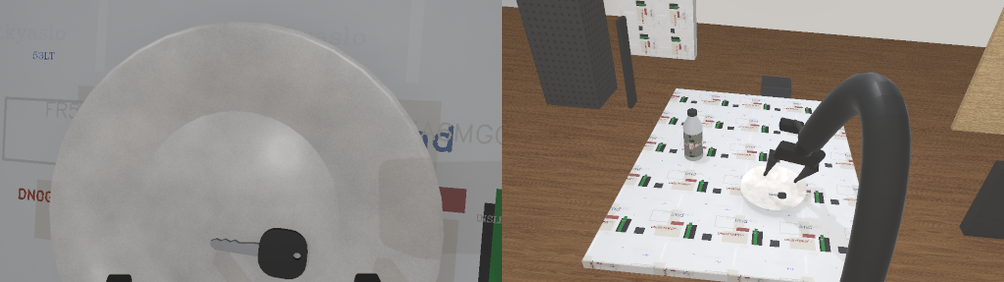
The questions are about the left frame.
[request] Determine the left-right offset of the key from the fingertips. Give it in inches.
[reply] Right: 0.7 in
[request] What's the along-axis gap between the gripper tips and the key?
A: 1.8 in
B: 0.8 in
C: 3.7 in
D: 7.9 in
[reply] A
